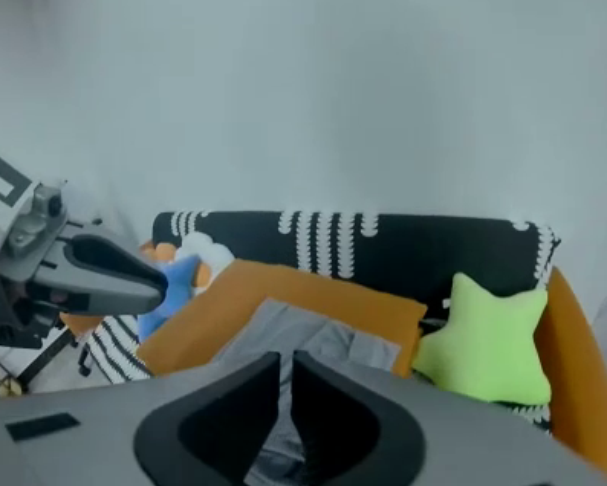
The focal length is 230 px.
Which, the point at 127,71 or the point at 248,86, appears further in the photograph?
the point at 127,71

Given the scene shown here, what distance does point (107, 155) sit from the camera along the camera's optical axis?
109.3 cm

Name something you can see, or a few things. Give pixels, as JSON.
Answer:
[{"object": "shorts", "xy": [315, 347]}]

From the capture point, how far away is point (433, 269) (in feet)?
1.838

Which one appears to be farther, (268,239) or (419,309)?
(268,239)

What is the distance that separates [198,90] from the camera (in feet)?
2.140

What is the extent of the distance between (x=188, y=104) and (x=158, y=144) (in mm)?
294

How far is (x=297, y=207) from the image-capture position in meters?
0.747

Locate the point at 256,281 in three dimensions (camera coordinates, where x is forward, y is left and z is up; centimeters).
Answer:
(51.3, 10.8, -8.9)

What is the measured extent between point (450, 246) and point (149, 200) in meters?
1.387

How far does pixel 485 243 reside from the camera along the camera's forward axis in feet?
1.609

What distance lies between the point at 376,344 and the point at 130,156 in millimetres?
1366

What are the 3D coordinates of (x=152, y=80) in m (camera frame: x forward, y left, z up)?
(0.692, 0.592, 0.648)

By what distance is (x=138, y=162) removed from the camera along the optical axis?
990 millimetres

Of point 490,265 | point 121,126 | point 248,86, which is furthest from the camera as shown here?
point 121,126

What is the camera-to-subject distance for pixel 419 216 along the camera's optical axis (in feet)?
1.914

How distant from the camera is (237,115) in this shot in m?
0.650

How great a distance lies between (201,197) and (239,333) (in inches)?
28.79
